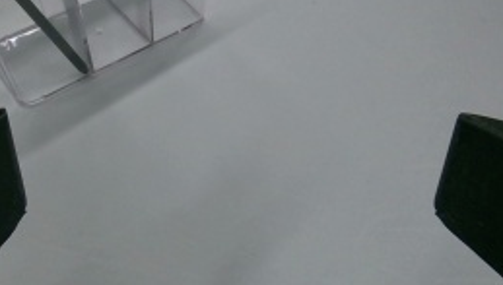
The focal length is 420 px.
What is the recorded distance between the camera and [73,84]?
0.233 metres

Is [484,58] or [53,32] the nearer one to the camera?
[53,32]

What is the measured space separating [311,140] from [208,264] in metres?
0.090

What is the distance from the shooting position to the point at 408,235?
0.690 ft

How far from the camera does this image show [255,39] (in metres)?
0.274

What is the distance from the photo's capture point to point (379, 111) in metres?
0.253

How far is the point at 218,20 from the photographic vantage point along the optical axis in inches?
11.03

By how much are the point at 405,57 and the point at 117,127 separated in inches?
7.28

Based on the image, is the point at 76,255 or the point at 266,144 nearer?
the point at 76,255

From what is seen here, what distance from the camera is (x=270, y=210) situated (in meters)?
0.207

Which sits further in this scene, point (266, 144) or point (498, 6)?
point (498, 6)

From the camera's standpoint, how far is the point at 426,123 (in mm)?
253

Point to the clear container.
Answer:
(88, 20)

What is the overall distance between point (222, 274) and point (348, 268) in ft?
0.191

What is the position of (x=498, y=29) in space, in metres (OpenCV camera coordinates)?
(0.167, -0.076, 0.310)

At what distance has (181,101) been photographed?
23.7cm

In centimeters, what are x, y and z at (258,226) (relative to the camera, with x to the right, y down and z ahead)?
(0.3, 4.0, 20.1)

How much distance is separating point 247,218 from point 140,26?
12.4cm
